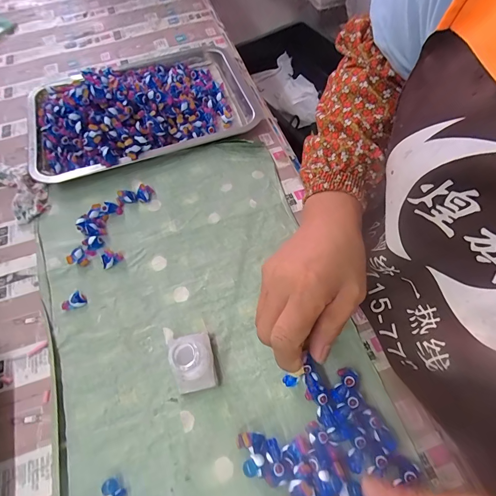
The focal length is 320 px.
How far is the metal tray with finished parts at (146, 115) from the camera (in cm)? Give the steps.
Edge pixels: (28, 155), (254, 94)
Actual size ≈ 32.9 cm
Size in pixels = sqrt((254 - 28)^2 + (155 - 94)^2) = 234 px
Distance = focal length * actual size / size in pixels = 320 * 32.9 / 234 = 45.0 cm
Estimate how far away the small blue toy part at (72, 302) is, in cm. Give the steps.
Edge pixels: (62, 310), (84, 295)
Actual size ≈ 2.8 cm
Size in pixels = sqrt((84 - 62)^2 + (310 - 295)^2) = 27 px
Distance = focal length * actual size / size in pixels = 320 * 2.8 / 27 = 33.2 cm
